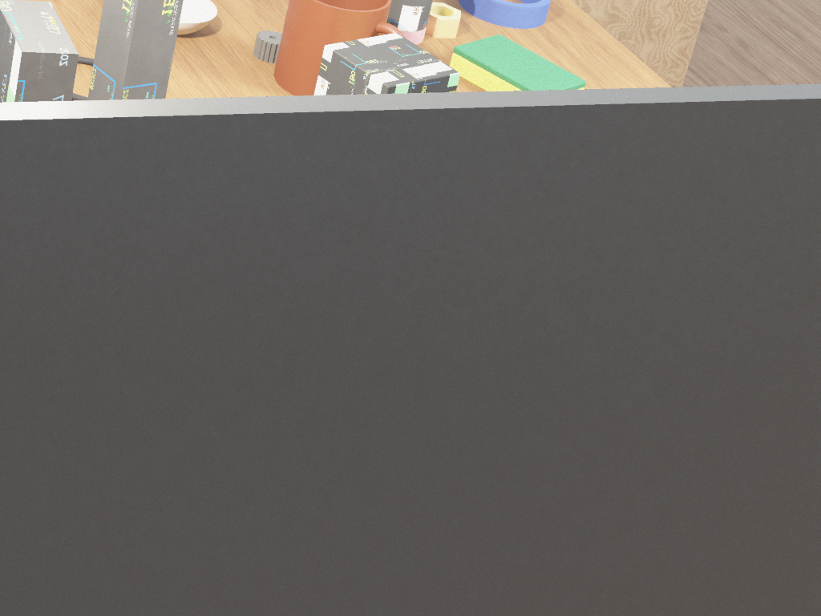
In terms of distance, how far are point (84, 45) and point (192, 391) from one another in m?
0.782

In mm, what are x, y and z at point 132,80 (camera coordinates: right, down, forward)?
(-216, -177, 1823)

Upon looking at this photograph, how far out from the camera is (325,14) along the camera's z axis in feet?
6.798

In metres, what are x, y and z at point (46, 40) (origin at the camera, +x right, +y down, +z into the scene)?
(-0.262, -0.192, 1.685)

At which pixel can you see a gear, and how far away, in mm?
(267,46), 2159 mm

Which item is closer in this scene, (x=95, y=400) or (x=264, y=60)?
(x=95, y=400)

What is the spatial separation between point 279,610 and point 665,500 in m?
0.300

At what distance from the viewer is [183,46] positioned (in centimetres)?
215.6

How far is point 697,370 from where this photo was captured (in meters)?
1.602

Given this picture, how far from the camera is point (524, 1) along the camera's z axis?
2.432m

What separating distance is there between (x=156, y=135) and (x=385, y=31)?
0.823 metres

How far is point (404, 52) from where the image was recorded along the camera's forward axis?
1753 millimetres

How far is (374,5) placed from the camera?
2.141 meters

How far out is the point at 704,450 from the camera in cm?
165.1

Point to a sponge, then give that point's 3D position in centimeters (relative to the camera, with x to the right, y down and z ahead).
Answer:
(509,67), at (9.4, -22.7, 221.2)

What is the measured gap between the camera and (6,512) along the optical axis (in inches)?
54.55

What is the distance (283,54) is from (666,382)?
660mm

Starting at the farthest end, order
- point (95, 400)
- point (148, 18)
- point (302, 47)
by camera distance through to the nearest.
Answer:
point (302, 47) → point (148, 18) → point (95, 400)

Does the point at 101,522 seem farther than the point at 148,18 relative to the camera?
No
